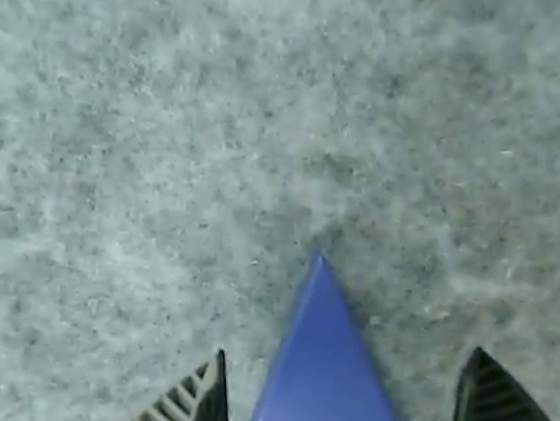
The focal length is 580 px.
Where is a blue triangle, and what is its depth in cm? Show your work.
Pixel: (321, 407)
Opposite edges: (251, 420), (373, 369)
Size in pixels = √((373 - 251)² + (420 - 369)²) = 132 px
Actual size ≈ 3.3 cm
Depth = focal length · actual size / size in pixels = 580 · 3.3 / 132 = 14.5 cm
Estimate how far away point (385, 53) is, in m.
0.139
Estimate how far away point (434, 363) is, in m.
0.155
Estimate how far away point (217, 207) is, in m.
0.144
